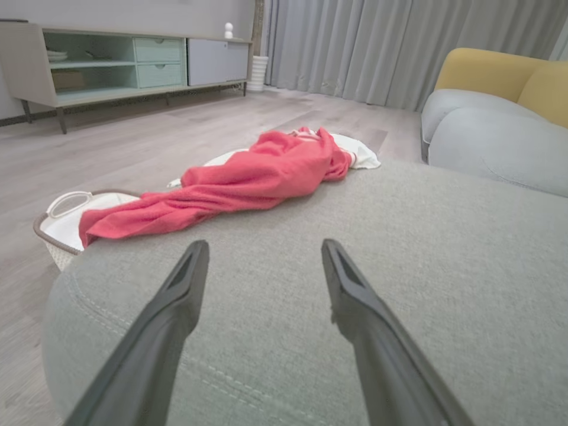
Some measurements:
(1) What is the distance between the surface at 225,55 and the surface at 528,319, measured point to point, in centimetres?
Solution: Roughly 278.6 cm in a straight line.
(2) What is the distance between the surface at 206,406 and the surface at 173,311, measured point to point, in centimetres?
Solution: Roughly 13.1 cm in a straight line.
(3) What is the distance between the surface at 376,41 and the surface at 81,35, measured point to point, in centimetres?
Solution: Roughly 295.2 cm in a straight line.
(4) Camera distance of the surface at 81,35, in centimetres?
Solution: I'd estimate 162.4 cm.
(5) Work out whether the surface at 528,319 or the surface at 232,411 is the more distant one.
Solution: The surface at 528,319 is deeper.
